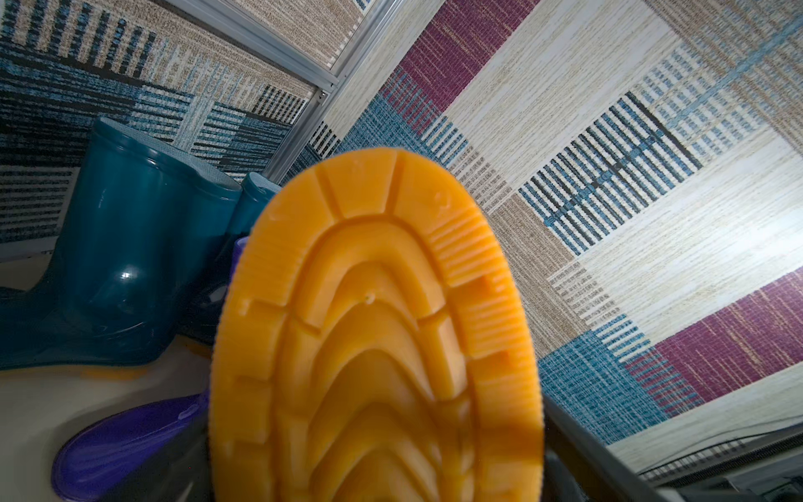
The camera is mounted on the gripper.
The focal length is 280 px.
distance left right from fingers to the teal boot at 152,204?
left 25.0 centimeters
Approach-axis distance from fingertips to the teal boot at 152,204, please.
roughly 22.0 centimeters
